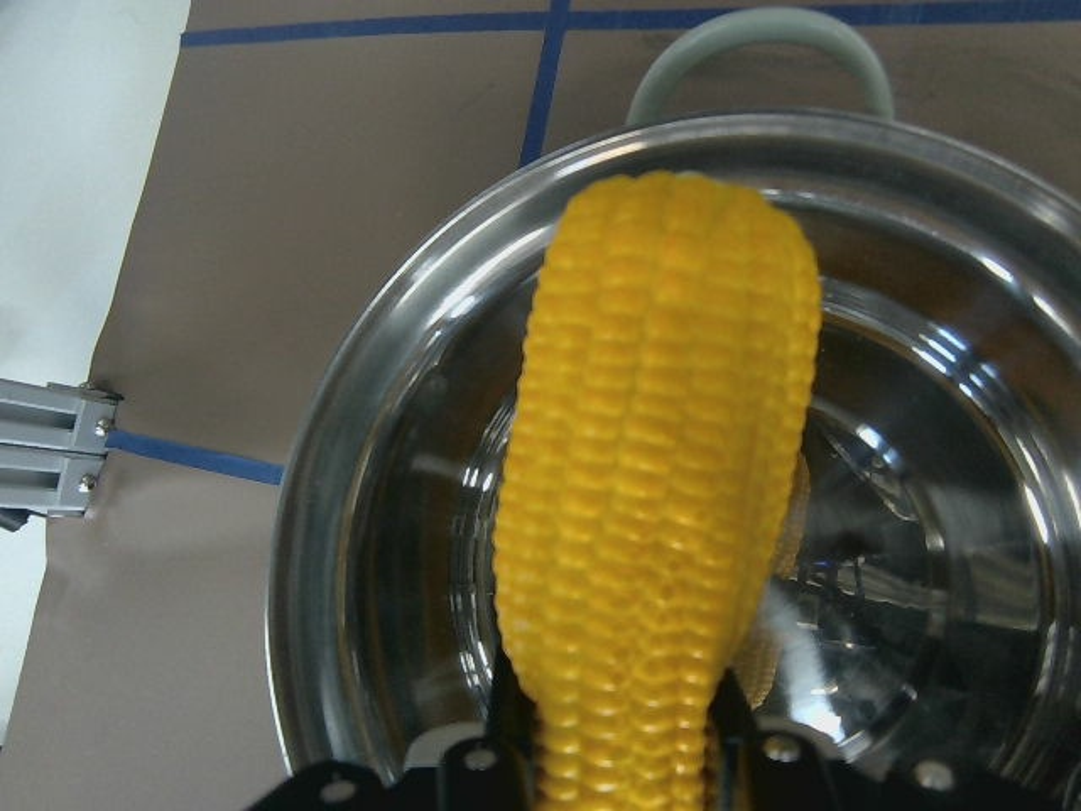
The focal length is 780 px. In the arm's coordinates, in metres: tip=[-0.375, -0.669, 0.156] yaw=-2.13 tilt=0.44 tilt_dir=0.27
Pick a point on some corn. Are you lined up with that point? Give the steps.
Corn: pixel (673, 337)
Where the gripper would land: (605, 688)
Error right in the picture: about 0.021 m
Error up in the picture: about 0.066 m
Picture right, in the arm's axes = (cos(yaw), sin(yaw)) = (cos(-2.13), sin(-2.13)) = (-0.531, -0.848)
Picture up, in the arm's axes = (-sin(yaw), cos(yaw)) = (0.848, -0.531)
Move = error right * picture right + error up * picture up = 0.021 * (-0.531, -0.848) + 0.066 * (0.848, -0.531) = (0.045, -0.053) m
Target = tip + move = (-0.375, -0.669) + (0.045, -0.053) = (-0.330, -0.722) m
Length of the move = sqrt(0.045^2 + (-0.053)^2) = 0.070 m
Lined up (within 0.02 m)? 0.070 >= 0.02, so no
